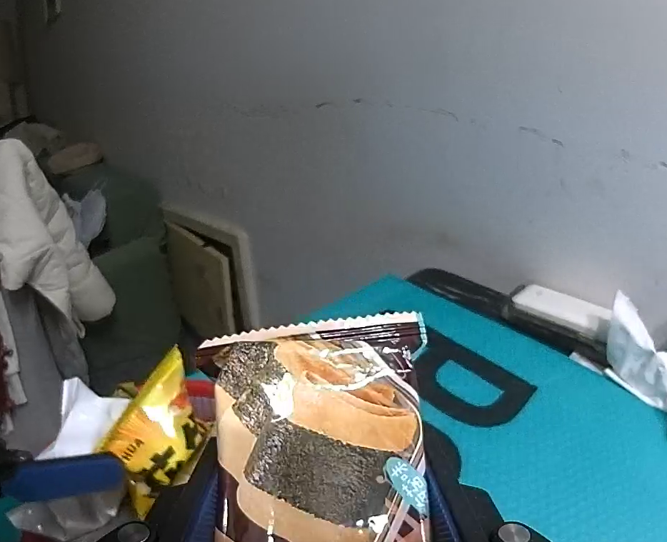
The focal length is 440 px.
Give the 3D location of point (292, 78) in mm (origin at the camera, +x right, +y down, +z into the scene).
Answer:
(-62, -302, 640)

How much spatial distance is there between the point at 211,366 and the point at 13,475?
108 millimetres

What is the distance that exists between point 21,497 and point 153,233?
1.017 metres

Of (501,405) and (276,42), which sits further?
(276,42)

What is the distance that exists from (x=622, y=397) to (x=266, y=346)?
35.1cm

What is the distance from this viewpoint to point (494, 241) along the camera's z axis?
0.497 m

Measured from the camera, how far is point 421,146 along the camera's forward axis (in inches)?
20.76

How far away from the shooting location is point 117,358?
3.319 feet

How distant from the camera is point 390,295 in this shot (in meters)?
0.473

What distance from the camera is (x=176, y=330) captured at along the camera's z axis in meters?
1.154

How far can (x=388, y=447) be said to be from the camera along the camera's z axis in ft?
0.327

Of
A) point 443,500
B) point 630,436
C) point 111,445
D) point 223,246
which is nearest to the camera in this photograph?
point 443,500

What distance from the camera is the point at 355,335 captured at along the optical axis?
0.407ft

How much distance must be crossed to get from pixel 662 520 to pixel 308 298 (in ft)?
2.198

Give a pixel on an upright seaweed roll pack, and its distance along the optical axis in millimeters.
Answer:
(327,475), 95 millimeters

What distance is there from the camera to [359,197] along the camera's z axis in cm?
63.2

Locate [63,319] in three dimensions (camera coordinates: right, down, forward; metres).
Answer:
(-0.435, 0.065, 0.613)

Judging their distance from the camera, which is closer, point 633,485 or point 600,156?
point 633,485
